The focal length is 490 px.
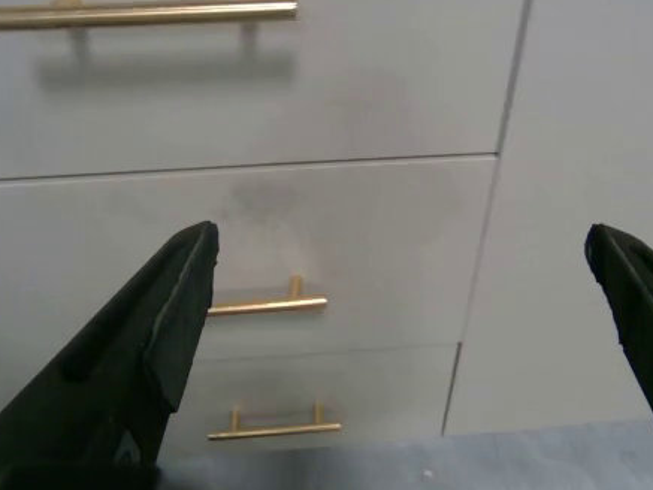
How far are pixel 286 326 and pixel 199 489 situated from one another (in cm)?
39.5

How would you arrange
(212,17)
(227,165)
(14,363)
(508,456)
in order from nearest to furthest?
(212,17), (227,165), (14,363), (508,456)

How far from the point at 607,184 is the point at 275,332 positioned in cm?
34.3

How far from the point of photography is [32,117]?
12.73 inches

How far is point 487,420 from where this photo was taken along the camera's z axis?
71.4 centimetres

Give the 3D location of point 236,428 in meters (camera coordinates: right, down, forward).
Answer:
(-0.117, 0.240, 0.652)

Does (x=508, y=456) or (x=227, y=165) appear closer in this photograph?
(x=227, y=165)

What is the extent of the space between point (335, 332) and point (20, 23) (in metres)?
0.370

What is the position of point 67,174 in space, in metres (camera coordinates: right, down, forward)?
(-0.179, -0.049, 0.356)

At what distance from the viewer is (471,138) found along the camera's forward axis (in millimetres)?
351

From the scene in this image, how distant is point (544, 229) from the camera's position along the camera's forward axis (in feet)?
1.390

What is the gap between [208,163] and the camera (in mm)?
357

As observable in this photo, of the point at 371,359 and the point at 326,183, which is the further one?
the point at 371,359

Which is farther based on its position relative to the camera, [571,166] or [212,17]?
[571,166]

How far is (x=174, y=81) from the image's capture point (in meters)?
0.310

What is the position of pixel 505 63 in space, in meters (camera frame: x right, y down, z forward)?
(0.117, -0.118, 0.310)

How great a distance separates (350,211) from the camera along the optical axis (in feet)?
1.301

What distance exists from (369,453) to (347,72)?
2.049 feet

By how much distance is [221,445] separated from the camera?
2.422 ft

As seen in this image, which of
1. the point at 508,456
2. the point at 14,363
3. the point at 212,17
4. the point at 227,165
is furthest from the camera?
the point at 508,456

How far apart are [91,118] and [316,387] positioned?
409mm

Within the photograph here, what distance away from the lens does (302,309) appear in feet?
1.508

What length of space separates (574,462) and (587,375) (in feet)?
0.634
